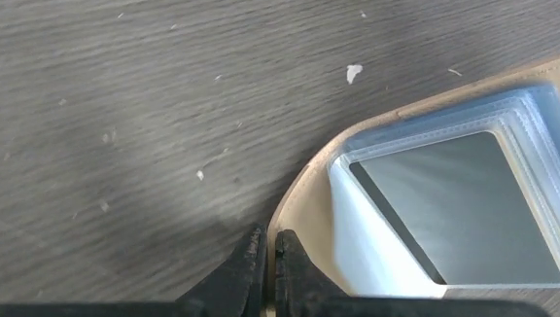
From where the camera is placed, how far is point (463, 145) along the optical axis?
0.14 meters

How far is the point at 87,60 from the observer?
0.453ft

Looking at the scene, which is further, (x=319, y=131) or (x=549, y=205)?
(x=319, y=131)

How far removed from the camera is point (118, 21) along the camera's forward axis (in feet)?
0.47

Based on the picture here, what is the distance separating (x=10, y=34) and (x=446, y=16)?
191 millimetres

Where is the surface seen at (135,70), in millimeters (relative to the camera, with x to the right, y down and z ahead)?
(-49, -30, 145)

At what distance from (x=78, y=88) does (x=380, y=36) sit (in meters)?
0.13

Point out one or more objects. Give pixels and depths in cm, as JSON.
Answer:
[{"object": "tabletop", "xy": [58, 96], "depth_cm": 13.3}, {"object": "card holder", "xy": [467, 193], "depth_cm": 14.8}]

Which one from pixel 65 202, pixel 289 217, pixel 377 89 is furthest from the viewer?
pixel 377 89

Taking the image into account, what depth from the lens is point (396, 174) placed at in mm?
158

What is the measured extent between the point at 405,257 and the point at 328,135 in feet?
0.21

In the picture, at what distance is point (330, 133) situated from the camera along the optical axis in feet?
0.59

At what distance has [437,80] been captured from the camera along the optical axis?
21.1cm

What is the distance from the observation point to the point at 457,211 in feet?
0.51

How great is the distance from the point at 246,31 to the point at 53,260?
10.6 centimetres

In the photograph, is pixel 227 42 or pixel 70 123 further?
pixel 227 42

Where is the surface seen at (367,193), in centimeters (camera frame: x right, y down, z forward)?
(3.5, 1.5, 17.0)

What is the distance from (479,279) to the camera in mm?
178
